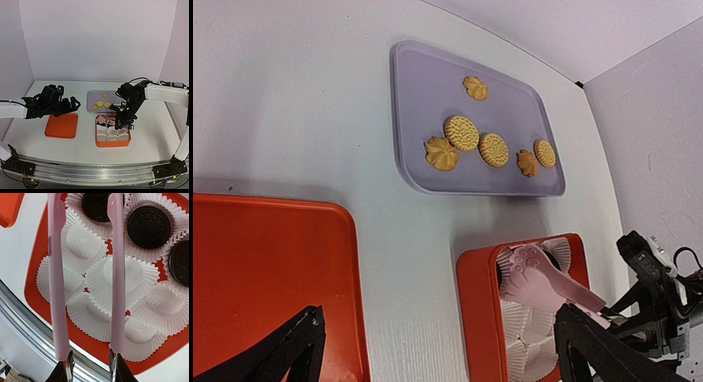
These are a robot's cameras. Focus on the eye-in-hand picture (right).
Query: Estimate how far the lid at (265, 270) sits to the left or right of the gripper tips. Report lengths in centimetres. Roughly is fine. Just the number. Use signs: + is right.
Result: -14
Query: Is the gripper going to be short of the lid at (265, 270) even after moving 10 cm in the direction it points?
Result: nope
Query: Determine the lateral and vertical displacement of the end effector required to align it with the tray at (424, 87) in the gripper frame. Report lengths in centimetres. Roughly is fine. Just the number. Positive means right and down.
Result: [-2, -6]
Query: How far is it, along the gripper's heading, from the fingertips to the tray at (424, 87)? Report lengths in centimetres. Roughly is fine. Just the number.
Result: 30
